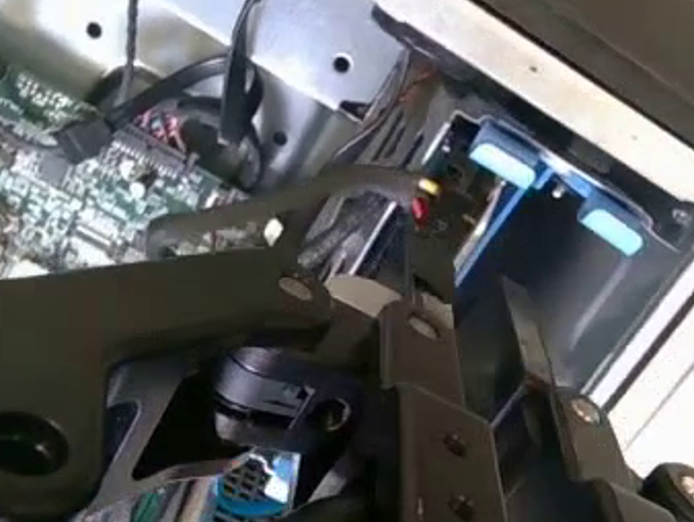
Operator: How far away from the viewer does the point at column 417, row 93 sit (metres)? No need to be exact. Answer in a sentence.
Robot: The point at column 417, row 93 sits about 0.25 m away.
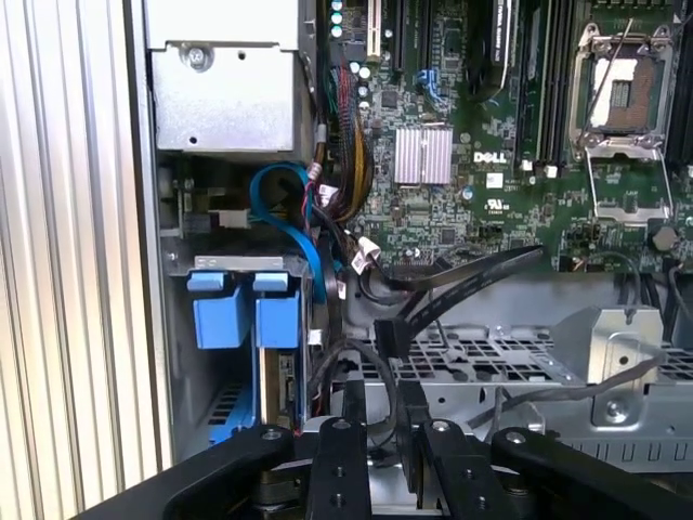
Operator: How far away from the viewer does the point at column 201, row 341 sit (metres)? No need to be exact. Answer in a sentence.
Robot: The point at column 201, row 341 sits about 0.22 m away.
